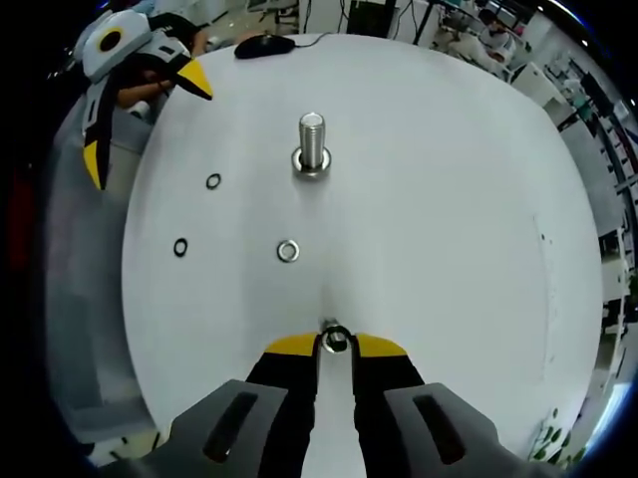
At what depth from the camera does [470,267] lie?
0.590ft

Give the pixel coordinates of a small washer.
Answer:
(337, 339)

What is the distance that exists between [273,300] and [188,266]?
0.293ft

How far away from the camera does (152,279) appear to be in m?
0.162

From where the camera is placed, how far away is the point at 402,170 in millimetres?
199

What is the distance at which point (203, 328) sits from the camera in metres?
0.156

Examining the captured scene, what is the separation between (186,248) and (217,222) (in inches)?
1.62

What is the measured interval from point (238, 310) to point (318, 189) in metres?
0.128

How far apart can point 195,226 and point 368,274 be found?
0.547 ft

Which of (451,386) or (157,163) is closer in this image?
(451,386)

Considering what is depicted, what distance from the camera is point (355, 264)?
0.175 metres

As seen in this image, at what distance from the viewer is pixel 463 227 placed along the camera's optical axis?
18.9 cm

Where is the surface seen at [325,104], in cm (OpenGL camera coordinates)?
(-0.1, 17.0, -21.7)

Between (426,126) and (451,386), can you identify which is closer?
(451,386)

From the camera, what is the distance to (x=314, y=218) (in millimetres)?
183

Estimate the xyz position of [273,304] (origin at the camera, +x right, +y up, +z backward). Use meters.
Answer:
(-0.043, -0.050, -0.165)

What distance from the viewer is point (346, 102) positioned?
220mm

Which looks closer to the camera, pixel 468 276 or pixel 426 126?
pixel 468 276
